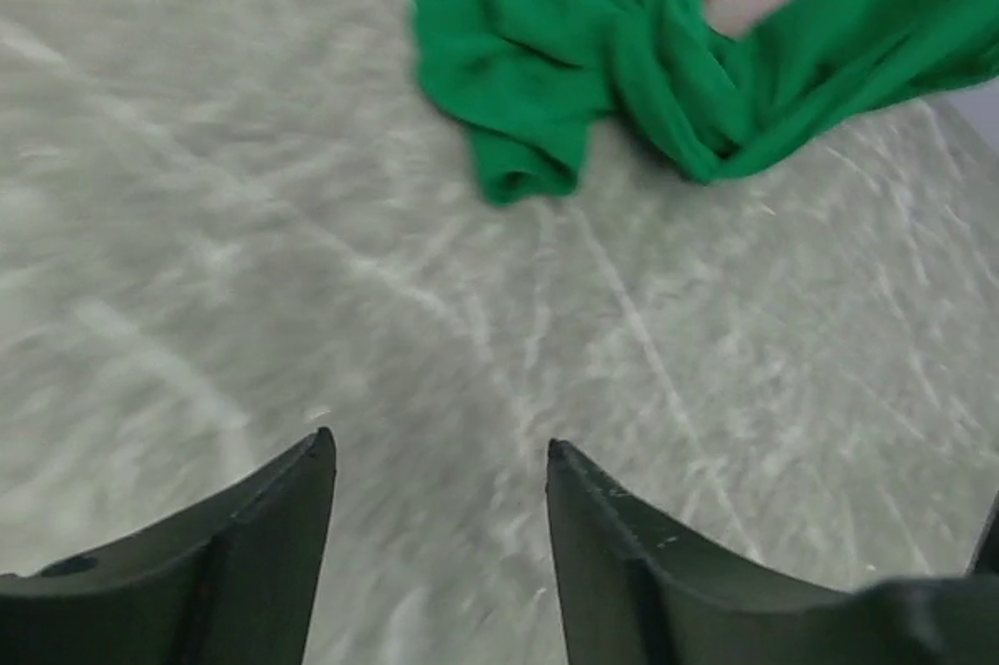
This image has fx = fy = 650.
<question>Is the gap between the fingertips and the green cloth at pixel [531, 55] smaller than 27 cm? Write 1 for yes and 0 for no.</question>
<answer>0</answer>
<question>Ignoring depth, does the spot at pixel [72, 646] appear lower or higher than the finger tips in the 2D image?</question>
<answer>lower</answer>
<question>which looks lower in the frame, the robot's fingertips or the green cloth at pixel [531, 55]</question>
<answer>the robot's fingertips</answer>
